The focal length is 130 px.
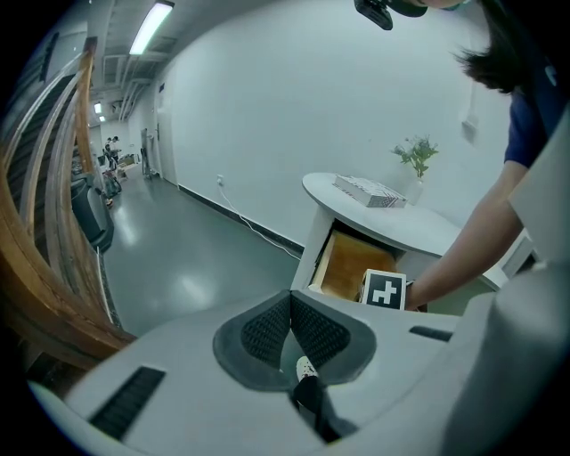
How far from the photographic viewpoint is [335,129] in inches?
25.33

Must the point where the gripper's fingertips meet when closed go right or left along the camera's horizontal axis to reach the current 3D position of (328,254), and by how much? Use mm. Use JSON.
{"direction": "right", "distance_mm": 104}

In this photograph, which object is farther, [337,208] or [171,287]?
[171,287]

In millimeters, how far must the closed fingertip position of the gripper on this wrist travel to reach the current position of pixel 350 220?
200

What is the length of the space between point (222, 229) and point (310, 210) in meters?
0.917

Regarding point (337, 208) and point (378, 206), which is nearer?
point (337, 208)

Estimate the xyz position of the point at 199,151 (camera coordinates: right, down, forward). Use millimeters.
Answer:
(-998, -852, 1258)

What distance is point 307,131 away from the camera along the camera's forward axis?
719 mm

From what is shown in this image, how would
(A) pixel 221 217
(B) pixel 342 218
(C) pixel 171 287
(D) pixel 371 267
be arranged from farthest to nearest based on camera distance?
(A) pixel 221 217, (C) pixel 171 287, (D) pixel 371 267, (B) pixel 342 218

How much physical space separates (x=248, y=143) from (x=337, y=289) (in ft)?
3.666

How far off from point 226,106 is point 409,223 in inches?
56.72

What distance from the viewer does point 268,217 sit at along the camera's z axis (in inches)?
47.12

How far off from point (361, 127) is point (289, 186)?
0.594 meters

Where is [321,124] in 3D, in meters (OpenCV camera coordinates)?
(0.205, -0.598, 0.661)

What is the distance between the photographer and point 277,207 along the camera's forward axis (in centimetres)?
109.4

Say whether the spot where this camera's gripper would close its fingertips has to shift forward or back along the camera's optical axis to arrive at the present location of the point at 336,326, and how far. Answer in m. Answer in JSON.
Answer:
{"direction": "back", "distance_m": 0.051}

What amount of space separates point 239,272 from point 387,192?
1.029 m

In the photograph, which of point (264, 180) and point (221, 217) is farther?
point (221, 217)

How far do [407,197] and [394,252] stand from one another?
343mm

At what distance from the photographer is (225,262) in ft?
3.335

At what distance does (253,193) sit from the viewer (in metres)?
1.153

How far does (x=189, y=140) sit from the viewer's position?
1257mm

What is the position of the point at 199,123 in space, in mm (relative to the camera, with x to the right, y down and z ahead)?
(-921, -1097, 1071)

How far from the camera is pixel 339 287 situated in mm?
377

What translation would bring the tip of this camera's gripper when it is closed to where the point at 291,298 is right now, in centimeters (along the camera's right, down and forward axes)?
(-0.4, 0.4, -1.1)

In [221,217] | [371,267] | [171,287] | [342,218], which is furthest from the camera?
[221,217]

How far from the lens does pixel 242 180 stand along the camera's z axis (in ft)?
3.749
